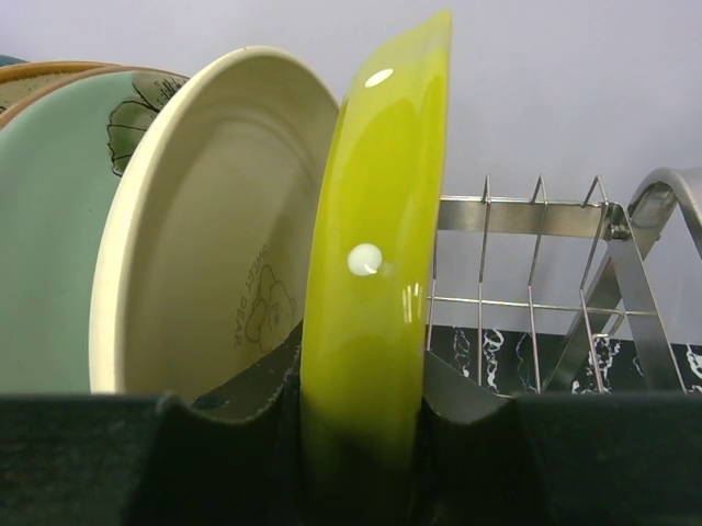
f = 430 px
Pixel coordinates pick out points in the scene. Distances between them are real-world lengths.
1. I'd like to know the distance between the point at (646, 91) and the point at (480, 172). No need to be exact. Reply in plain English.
From the point at (646, 91) to the point at (480, 172) it is 0.14m.
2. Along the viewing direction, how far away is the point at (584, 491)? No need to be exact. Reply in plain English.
From where the picture was taken, the point at (584, 491) is about 0.03m away.
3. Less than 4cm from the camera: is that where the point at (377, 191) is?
No.
